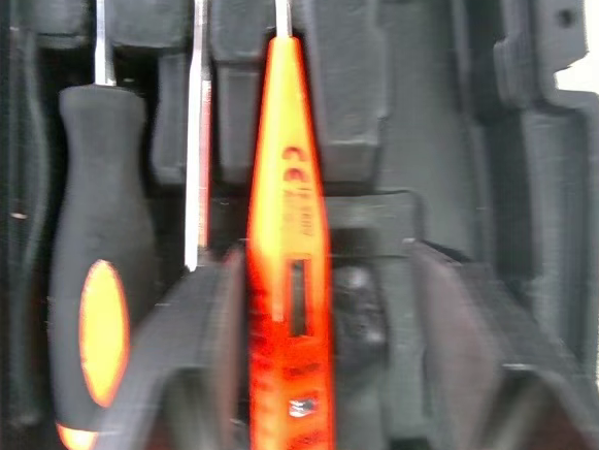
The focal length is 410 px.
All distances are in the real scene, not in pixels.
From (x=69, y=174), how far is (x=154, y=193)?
0.74 inches

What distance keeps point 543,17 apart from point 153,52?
9.5 cm

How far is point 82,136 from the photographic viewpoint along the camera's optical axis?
91 millimetres

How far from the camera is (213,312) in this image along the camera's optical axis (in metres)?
0.07

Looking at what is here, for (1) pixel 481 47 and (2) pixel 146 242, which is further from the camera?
(1) pixel 481 47

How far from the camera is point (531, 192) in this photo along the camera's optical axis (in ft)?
0.34

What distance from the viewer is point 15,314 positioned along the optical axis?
87 millimetres

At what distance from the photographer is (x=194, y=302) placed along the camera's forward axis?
0.253 feet

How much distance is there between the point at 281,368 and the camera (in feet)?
0.28

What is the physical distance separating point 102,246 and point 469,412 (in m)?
0.08

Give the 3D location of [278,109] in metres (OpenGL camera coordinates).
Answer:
(-0.005, 0.027, -0.095)

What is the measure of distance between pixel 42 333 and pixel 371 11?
109 millimetres

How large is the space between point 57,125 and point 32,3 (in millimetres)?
28

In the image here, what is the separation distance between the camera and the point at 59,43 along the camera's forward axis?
3.68 inches

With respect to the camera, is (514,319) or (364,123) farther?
(364,123)

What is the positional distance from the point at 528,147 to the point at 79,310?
11.5 cm

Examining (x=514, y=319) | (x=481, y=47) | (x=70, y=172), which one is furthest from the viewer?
(x=481, y=47)

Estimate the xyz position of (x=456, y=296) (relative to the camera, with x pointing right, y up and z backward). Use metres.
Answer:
(0.031, -0.014, -0.080)

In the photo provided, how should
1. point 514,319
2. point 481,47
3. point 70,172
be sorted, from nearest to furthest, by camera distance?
point 514,319 < point 70,172 < point 481,47

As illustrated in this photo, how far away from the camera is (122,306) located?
88mm

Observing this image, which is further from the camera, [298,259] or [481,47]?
[481,47]

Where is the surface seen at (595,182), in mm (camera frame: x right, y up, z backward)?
(72, 10, -99)

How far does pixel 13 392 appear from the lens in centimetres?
8.6
